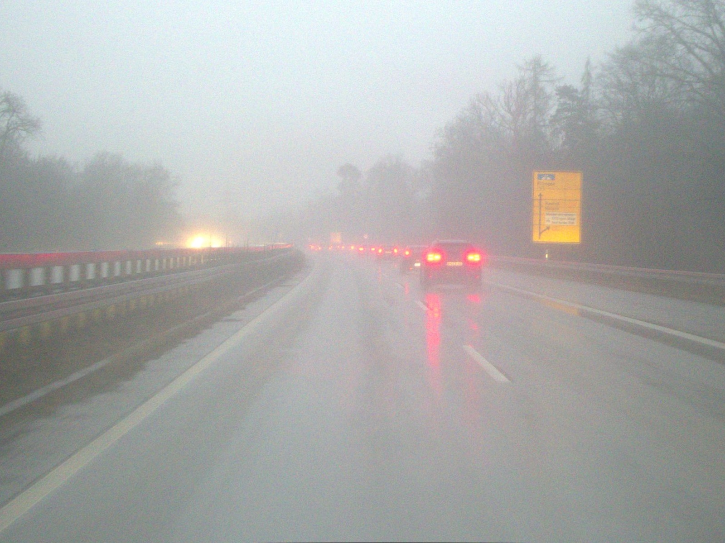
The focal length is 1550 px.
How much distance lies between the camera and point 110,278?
24.7 metres

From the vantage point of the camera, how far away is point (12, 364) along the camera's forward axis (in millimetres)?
16437

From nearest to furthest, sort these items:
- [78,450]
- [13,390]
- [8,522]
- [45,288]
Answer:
[8,522] < [78,450] < [13,390] < [45,288]

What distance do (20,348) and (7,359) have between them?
566mm

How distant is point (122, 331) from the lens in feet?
70.9

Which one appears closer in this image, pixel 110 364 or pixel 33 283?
pixel 110 364

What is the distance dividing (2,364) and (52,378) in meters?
1.17

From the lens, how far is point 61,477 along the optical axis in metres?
9.73

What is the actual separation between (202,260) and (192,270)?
2087mm

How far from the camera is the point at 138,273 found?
27457mm

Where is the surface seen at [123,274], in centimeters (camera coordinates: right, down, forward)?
(-400, 5, 2611)

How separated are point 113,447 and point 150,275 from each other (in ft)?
58.3

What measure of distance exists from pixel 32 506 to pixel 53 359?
8.96 metres

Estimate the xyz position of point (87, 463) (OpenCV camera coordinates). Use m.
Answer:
(-1.86, 1.29, 10.56)

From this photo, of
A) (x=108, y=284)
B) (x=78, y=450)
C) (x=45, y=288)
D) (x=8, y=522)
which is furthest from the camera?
(x=108, y=284)

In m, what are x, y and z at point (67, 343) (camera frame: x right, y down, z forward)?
(-3.75, 0.91, 19.83)

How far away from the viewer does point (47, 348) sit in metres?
19.2

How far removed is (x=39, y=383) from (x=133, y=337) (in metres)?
6.51

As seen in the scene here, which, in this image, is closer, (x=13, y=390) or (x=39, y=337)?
(x=13, y=390)

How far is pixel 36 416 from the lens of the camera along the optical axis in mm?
13509

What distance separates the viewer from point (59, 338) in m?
20.9

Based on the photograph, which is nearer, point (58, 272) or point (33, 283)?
point (33, 283)

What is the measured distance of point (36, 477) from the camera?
32.4 feet
